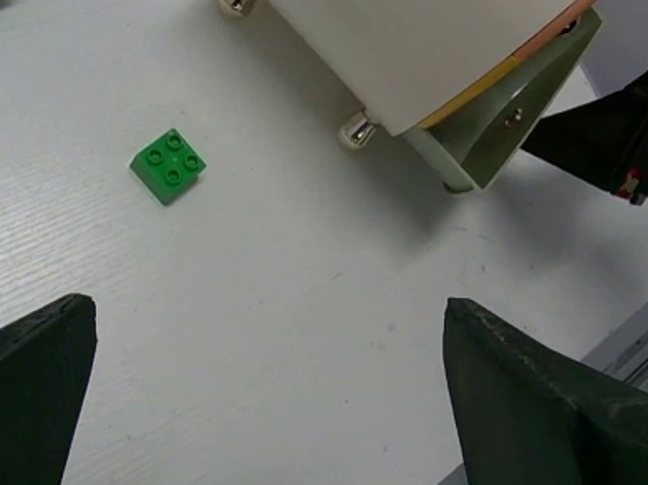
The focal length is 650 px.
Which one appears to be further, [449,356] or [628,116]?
[628,116]

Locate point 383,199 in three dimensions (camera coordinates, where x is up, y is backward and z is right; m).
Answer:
(0.032, -0.480, 0.043)

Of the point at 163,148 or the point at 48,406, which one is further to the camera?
the point at 163,148

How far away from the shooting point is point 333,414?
41.9cm

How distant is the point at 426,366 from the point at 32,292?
0.870ft

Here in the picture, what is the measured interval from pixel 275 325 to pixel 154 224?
0.326 ft

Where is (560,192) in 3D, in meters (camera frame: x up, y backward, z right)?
(0.043, -0.573, 0.204)

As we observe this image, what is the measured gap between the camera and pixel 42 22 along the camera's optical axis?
1.280 feet

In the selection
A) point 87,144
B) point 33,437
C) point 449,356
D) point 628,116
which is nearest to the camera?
point 33,437

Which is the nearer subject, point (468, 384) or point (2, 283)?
point (468, 384)

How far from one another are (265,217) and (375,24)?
0.147 metres

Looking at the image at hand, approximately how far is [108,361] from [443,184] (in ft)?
0.932

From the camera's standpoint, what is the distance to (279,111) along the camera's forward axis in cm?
45.6

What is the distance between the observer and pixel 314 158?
46.0 centimetres

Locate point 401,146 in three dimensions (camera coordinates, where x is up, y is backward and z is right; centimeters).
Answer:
(7.3, -50.1, 5.9)

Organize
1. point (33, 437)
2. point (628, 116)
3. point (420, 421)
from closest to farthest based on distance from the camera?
point (33, 437)
point (628, 116)
point (420, 421)

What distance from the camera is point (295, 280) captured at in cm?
43.0

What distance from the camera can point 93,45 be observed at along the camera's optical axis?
40.2cm

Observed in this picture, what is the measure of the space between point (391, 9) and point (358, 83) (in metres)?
0.060

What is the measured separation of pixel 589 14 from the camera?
498mm

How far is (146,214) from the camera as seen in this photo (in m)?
0.393

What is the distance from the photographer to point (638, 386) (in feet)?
1.831

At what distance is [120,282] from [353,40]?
19.2 centimetres
